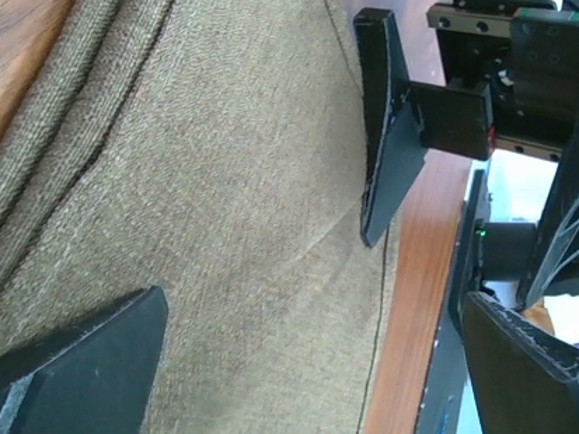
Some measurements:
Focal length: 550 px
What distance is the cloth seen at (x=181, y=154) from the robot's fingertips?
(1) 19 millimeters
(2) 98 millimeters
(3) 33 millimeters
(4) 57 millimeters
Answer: 4
